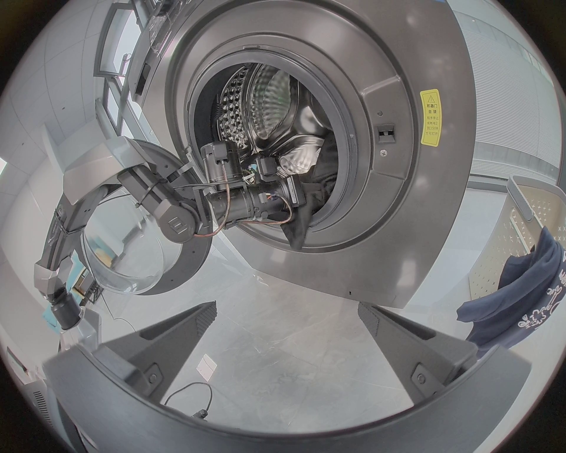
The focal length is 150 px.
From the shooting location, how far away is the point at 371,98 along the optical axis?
108mm

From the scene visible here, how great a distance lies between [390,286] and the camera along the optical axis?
29.1cm

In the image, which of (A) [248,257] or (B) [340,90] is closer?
(B) [340,90]

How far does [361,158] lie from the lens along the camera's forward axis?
0.519 ft

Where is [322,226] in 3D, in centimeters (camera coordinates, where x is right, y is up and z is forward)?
(6.9, -0.1, 26.6)

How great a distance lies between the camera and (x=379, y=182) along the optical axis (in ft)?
0.543

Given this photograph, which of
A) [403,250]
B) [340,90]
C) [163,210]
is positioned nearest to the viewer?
[340,90]

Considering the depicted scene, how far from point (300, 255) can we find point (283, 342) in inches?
11.81

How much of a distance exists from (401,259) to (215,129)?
0.462 m

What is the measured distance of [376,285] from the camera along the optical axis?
1.024ft

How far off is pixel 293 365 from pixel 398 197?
19.46 inches

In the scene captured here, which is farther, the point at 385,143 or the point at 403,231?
the point at 403,231

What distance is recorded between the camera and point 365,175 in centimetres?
17.1

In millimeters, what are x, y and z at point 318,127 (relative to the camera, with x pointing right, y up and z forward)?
(103, 288, 394)

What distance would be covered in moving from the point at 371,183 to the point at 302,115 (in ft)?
1.137

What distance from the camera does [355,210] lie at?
213 millimetres

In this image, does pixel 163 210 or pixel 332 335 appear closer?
pixel 163 210

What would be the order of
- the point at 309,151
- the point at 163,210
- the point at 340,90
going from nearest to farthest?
the point at 340,90 → the point at 163,210 → the point at 309,151

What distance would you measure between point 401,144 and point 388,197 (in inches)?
2.72

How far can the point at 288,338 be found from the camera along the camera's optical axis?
41.6cm

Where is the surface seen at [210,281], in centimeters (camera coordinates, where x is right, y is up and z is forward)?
(-38.1, -29.0, 72.5)

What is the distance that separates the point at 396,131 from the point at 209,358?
77.2 centimetres

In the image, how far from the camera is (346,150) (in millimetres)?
158
